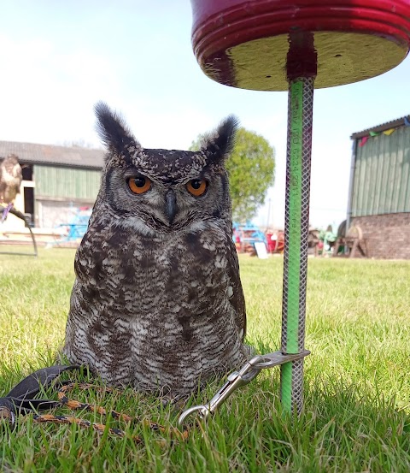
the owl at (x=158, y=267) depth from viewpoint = 781 mm.
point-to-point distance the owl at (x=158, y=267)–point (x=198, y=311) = 78 mm.
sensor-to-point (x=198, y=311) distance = 800 mm.
